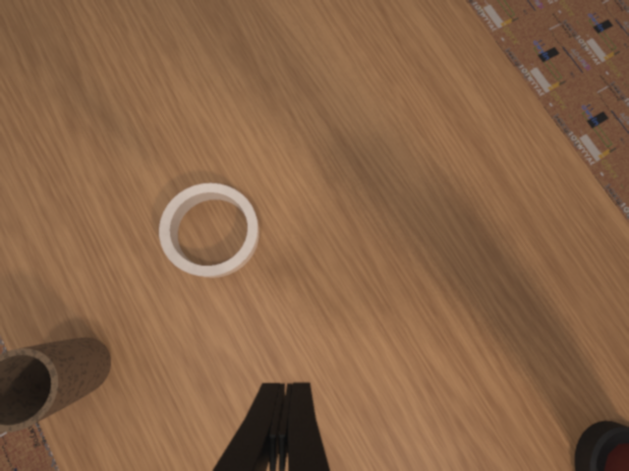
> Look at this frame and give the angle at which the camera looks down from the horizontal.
77 deg
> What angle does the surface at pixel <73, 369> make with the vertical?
0 deg
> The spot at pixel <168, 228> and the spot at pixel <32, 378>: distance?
168 millimeters
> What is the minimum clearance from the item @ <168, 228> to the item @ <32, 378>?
100 millimeters
